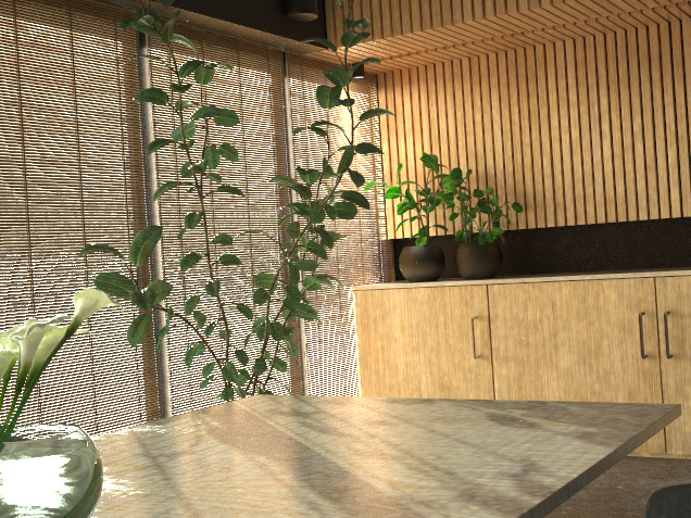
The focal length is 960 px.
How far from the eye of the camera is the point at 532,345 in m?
6.96

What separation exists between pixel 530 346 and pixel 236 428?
3.97 meters

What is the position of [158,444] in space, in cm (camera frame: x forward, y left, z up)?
(319, 62, -61)

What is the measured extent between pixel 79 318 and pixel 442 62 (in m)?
6.26

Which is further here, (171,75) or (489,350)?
(489,350)

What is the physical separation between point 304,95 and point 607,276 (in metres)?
2.63

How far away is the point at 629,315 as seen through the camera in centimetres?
658

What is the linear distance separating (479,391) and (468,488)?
496 cm

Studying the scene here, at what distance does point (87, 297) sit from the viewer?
6.88 ft

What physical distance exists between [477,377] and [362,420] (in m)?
3.96

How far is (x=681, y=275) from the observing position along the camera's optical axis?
6366mm

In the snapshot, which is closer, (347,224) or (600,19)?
(600,19)

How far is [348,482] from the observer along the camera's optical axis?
246 centimetres

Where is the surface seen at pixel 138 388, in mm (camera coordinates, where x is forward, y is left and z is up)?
(5705, 1216, -760)

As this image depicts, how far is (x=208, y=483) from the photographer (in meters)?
2.56

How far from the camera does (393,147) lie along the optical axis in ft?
26.9

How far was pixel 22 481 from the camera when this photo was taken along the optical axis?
6.44 ft

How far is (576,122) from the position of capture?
7346mm

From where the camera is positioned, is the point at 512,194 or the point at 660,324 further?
the point at 512,194

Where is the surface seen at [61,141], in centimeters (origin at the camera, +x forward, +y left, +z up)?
(532, 155, 64)

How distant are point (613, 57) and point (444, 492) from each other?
18.4ft

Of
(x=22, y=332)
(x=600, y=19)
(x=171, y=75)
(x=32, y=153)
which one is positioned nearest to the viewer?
(x=22, y=332)

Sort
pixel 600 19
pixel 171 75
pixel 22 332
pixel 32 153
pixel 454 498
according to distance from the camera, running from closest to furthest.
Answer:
pixel 22 332
pixel 454 498
pixel 32 153
pixel 171 75
pixel 600 19
